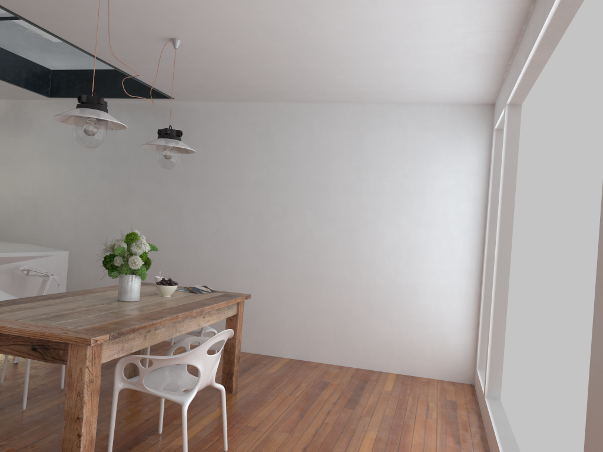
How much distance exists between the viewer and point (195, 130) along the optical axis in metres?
5.41

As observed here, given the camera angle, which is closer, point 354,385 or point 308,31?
point 308,31

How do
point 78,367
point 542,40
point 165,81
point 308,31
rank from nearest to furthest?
point 78,367, point 542,40, point 308,31, point 165,81

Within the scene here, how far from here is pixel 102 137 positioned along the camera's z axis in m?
2.79

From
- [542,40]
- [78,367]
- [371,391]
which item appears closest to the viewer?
[78,367]

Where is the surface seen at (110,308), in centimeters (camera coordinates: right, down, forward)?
(-107, 46, 292)

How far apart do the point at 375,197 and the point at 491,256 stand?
45.7 inches

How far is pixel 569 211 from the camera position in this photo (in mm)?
5745

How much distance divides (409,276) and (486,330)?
2.64 ft

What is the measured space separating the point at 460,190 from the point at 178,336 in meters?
3.16

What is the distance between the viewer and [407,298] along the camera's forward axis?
481cm

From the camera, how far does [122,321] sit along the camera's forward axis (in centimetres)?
260

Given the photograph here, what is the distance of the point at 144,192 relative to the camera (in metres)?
5.54

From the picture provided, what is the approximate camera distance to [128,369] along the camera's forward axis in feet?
14.1

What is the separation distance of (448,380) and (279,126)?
2876 millimetres

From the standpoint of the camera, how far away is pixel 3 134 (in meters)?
6.04

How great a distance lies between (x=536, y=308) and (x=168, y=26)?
4.72m

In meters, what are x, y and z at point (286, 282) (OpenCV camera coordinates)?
(-0.15, 0.55, 5.11)

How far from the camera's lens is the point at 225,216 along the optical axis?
5298 mm

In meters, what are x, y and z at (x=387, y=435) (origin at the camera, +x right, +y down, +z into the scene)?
(0.55, 1.32, 3.30)

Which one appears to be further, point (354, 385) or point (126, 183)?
point (126, 183)

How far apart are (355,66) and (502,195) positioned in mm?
1427

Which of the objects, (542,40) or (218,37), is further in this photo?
(218,37)
